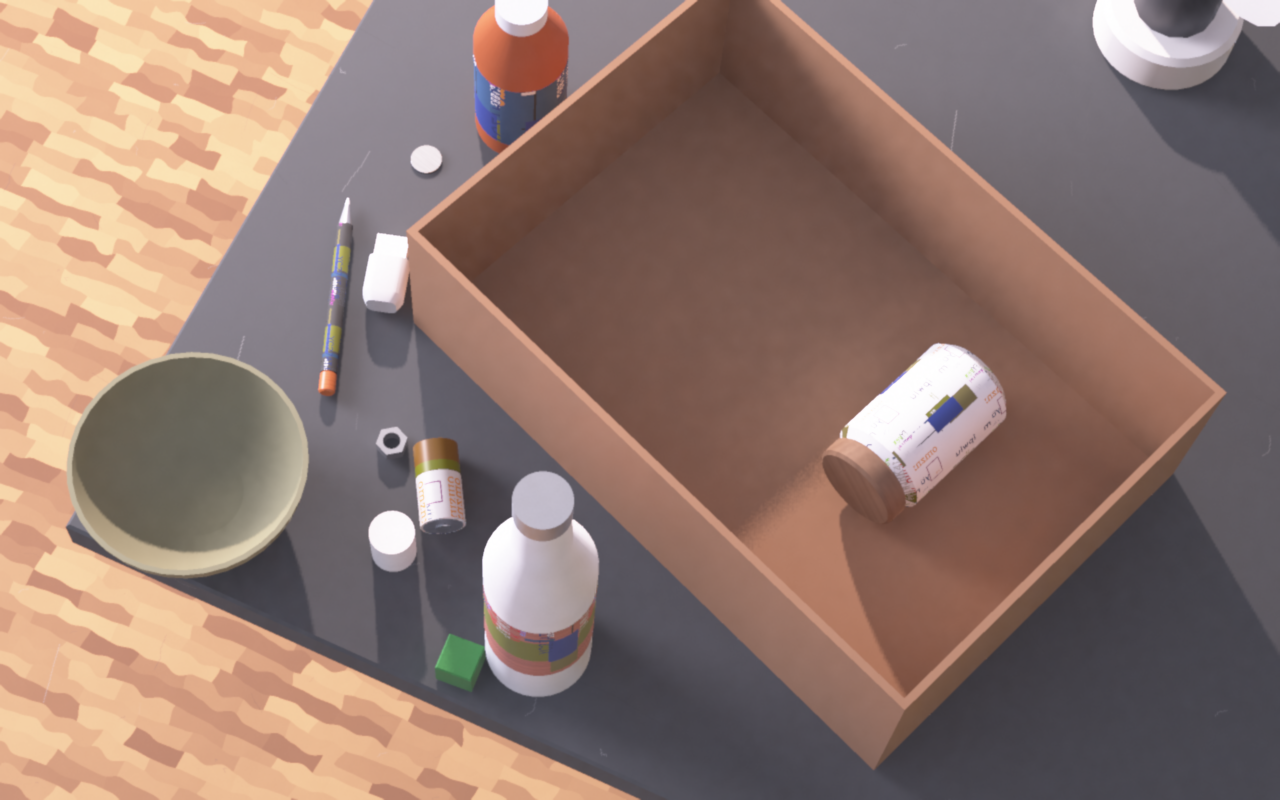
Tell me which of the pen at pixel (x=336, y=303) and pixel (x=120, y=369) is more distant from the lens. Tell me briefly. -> pixel (x=120, y=369)
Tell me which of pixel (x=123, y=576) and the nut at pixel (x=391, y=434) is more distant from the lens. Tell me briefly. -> pixel (x=123, y=576)
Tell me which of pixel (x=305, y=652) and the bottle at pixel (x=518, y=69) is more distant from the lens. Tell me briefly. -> pixel (x=305, y=652)
